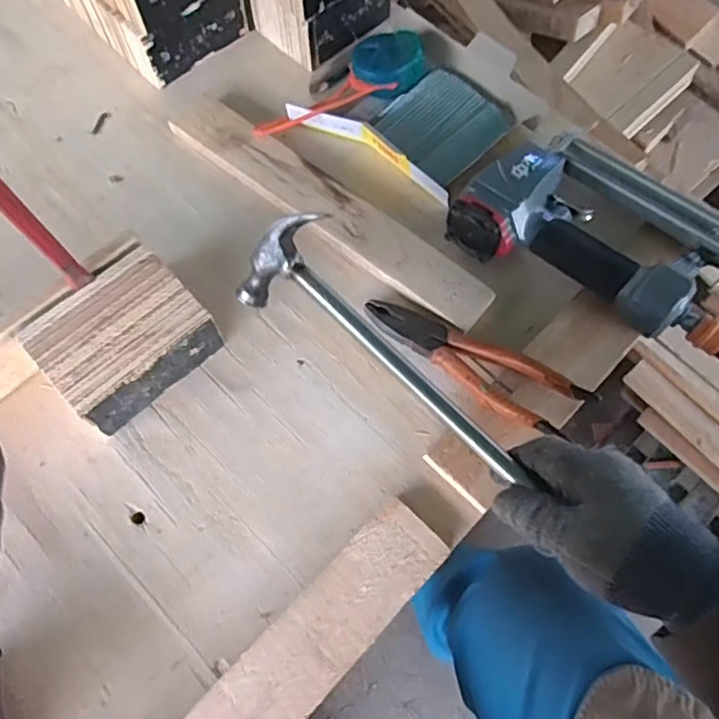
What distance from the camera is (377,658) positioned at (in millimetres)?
911

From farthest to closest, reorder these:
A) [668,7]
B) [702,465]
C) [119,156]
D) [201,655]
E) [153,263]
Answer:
1. [668,7]
2. [702,465]
3. [119,156]
4. [153,263]
5. [201,655]

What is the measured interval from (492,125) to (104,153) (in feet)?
1.245

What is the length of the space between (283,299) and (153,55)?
0.290m

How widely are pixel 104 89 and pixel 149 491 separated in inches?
16.85

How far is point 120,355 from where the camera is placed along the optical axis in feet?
1.427

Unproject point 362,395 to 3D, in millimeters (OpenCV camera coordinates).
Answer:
(2, 29, 482)

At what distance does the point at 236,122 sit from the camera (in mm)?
572

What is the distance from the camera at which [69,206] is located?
0.559m

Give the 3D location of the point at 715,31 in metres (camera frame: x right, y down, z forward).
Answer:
(0.635, -0.585, 1.056)

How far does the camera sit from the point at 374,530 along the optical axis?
0.431 metres

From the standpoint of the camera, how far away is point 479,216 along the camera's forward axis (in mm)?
481

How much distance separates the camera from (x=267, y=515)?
1.463 ft

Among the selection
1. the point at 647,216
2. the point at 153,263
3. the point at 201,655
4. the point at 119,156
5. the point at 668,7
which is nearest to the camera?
the point at 201,655

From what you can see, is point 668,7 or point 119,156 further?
point 668,7

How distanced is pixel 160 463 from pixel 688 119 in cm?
116.1

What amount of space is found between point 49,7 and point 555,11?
2.289 feet

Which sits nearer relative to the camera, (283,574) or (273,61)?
(283,574)

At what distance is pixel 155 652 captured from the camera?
1.346 feet

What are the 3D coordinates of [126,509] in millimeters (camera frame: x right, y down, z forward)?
(-177, 114, 449)

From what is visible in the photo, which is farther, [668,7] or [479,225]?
[668,7]

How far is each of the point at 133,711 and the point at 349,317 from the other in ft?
1.003

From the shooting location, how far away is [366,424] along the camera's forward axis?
1.547ft
